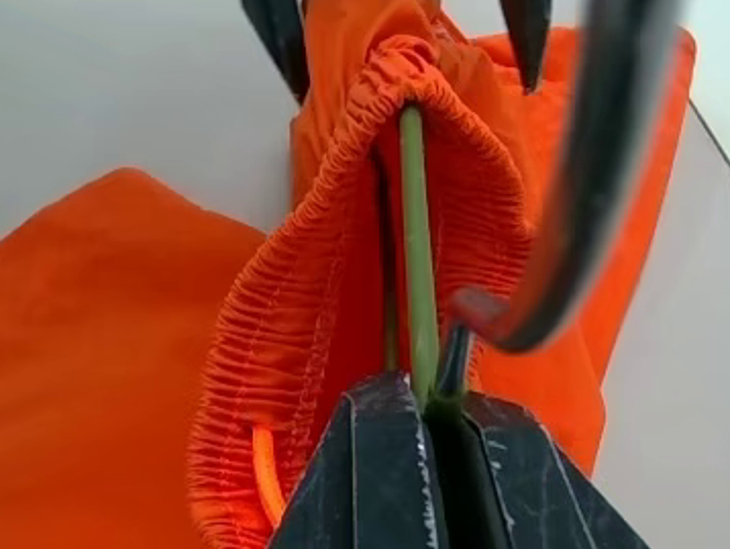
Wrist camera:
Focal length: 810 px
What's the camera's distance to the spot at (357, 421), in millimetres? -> 75 mm
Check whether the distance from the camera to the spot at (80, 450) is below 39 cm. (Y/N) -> Y
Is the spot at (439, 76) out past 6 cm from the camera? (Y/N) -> Y
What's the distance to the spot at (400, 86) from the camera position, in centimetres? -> 13.6 cm
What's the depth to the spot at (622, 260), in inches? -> 12.9 in
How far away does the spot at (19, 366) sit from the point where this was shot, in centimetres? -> 29.2 cm
